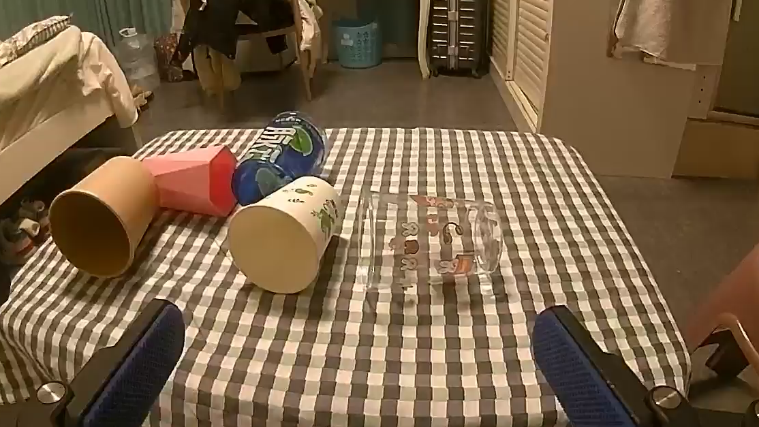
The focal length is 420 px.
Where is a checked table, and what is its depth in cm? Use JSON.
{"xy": [361, 367], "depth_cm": 24.6}
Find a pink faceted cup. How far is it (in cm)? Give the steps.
Pixel: (194, 180)
Edges: (189, 150), (189, 212)
Span in the image = 212 - 150 = 62 px
Real span: about 5.9 cm
Distance from the camera = focal length * real span / span in the image = 420 * 5.9 / 62 = 40.0 cm
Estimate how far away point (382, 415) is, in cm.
21.6
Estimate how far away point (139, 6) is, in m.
2.963
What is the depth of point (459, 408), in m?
0.216
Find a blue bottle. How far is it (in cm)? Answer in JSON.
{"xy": [283, 156], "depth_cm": 36.6}
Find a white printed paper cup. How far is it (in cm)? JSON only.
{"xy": [286, 234], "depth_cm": 28.2}
